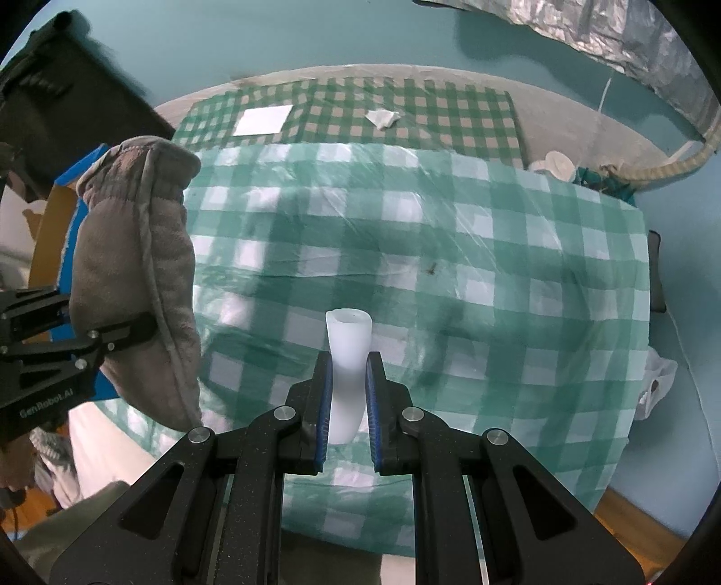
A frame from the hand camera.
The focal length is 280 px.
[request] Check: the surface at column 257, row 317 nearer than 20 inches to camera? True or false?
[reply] true
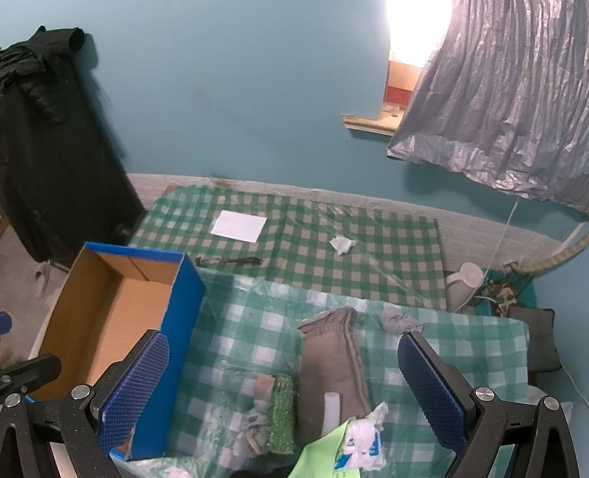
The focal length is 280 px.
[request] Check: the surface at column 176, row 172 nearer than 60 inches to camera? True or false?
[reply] true
